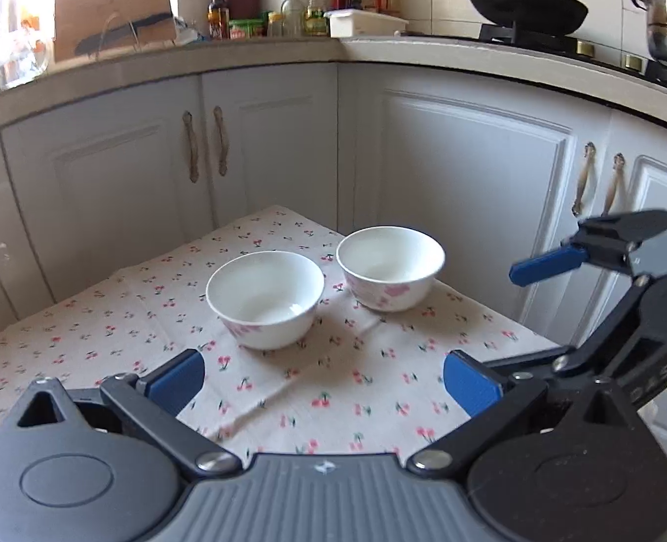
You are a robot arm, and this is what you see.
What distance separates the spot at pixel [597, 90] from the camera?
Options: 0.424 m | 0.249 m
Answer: 0.424 m
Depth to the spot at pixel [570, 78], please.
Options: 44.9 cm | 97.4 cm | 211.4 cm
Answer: 44.9 cm
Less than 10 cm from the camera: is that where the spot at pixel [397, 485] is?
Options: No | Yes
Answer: Yes
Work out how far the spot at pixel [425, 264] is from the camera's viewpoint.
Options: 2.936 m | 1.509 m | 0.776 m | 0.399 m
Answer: 0.399 m
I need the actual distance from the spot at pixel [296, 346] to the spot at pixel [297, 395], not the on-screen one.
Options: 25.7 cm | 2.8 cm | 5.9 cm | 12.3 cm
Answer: 5.9 cm
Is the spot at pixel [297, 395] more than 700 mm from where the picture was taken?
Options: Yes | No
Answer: No
